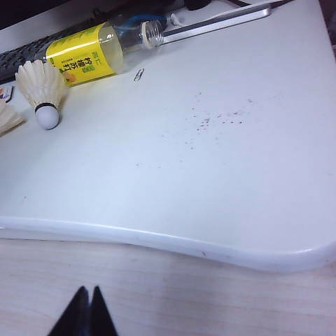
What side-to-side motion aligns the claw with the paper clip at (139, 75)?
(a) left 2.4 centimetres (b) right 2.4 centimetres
b
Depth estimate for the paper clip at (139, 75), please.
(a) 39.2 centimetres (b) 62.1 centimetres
a
